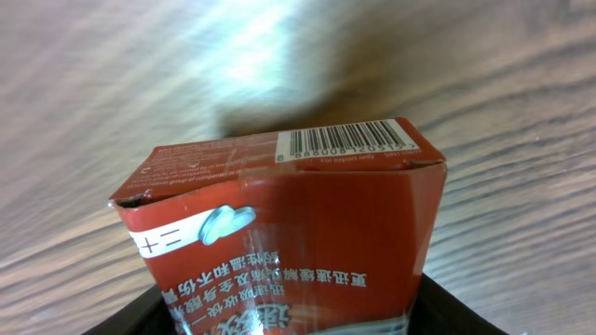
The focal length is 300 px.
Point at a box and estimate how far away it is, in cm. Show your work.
Location: (277, 220)
Endpoints: (128, 227), (432, 225)
Size in pixels = √((432 − 128)² + (227 − 225)²) = 304 px
True size ≈ 6.3 cm
Distance = focal length × true size ÷ size in pixels = 300 × 6.3 ÷ 304 = 6.2 cm
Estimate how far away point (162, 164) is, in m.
0.076
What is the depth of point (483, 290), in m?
0.133
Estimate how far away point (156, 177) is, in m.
0.069
